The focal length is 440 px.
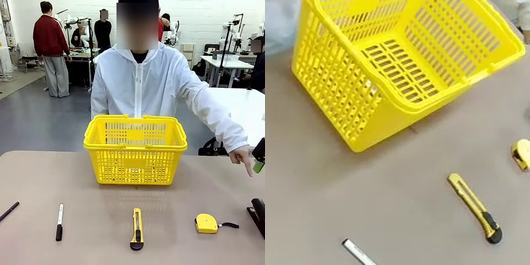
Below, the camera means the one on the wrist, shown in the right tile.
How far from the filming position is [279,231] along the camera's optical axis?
569mm

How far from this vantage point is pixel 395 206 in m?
0.681

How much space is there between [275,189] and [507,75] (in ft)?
2.158

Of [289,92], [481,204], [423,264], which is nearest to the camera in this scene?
[423,264]

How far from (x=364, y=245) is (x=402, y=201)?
0.350ft

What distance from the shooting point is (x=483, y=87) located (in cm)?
95.8

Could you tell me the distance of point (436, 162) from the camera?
77.3 centimetres

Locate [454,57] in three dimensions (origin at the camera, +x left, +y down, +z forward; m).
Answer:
(-0.113, -0.146, 0.838)

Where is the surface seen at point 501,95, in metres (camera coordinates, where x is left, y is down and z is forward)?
(-0.238, -0.085, 0.975)

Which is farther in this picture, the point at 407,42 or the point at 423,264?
the point at 407,42

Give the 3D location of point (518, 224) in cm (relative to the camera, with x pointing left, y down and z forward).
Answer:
(-23.3, 16.8, 79.6)

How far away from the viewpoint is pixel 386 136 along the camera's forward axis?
0.685 m

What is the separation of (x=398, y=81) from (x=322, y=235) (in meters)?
0.349

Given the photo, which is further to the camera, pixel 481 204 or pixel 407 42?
pixel 407 42

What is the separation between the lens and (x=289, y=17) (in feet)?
2.460

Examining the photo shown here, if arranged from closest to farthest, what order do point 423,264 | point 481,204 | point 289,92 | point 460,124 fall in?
point 423,264 → point 289,92 → point 481,204 → point 460,124

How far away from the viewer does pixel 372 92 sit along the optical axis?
1.925ft

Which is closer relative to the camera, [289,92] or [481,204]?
[289,92]

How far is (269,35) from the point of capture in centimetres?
76.1

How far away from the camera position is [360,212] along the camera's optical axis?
646mm

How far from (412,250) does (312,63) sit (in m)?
0.323

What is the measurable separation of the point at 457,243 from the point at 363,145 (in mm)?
226

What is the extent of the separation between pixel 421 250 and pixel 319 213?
0.171 m
